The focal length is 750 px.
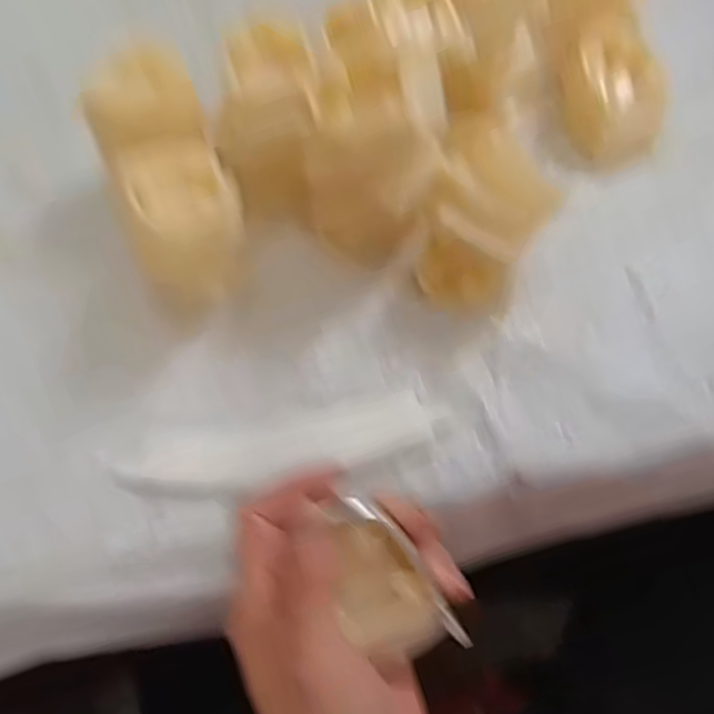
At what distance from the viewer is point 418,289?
17.13 inches

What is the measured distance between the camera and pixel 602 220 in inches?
18.39

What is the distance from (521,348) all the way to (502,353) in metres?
0.011

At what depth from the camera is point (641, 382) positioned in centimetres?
42.1

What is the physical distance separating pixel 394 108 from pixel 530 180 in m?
0.088

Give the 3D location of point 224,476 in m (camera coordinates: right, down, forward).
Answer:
(-0.068, 0.062, 0.369)

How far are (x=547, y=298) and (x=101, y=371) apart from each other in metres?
0.249

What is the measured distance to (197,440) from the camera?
0.380 metres

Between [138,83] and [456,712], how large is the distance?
17.40 inches

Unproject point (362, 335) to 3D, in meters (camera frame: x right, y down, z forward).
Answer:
(0.001, -0.009, 0.421)

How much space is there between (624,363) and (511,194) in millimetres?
110

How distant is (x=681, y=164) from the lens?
497mm

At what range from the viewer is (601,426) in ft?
1.339

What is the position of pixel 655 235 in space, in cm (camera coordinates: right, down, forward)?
(17.0, -6.6, 47.0)

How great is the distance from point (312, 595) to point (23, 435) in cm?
21.3

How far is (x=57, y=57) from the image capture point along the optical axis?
1.699 feet

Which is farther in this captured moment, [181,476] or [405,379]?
[405,379]

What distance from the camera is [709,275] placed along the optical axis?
46.0 cm

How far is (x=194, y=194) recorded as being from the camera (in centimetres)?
36.8
